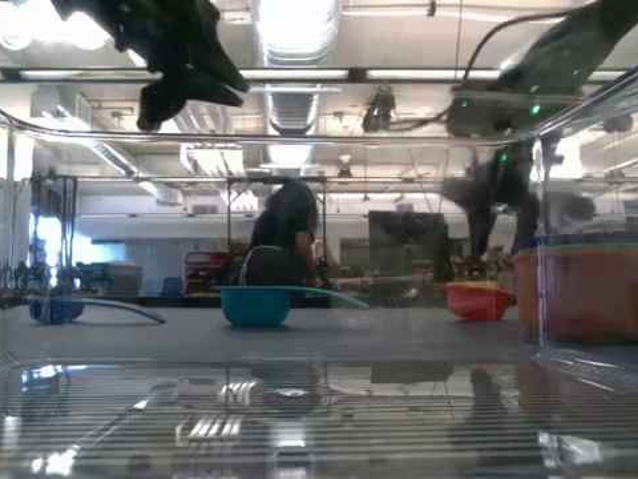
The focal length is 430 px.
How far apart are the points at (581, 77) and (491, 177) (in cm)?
14.7
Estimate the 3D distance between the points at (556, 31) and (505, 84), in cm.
7.1
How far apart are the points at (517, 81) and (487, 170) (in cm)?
11.3
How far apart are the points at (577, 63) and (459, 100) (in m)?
0.128
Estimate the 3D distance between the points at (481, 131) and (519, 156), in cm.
6.0
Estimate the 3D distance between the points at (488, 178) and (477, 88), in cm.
11.8
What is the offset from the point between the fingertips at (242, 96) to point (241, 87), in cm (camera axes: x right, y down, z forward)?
0.0, -0.5, -1.4
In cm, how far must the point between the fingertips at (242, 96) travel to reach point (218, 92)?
2.7
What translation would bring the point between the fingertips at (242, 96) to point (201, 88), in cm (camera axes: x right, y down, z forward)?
-4.5, -0.8, -0.3
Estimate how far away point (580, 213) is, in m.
0.537
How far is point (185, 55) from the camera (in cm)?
43.8
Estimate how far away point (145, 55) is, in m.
0.462
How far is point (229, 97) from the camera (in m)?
0.481
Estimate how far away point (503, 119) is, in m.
0.535
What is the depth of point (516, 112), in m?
0.524
